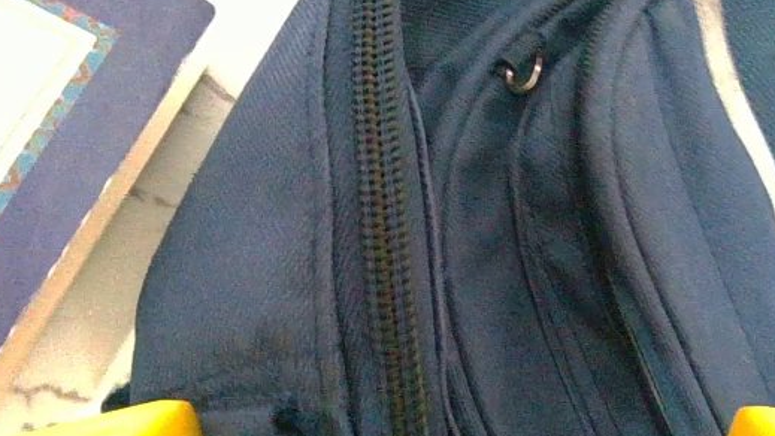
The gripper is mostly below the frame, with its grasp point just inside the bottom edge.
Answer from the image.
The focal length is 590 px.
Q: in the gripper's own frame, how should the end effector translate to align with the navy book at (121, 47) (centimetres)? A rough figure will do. Left: 6 cm, then up: 6 cm
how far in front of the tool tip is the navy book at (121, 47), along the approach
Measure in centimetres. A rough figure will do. Roughly 3 cm
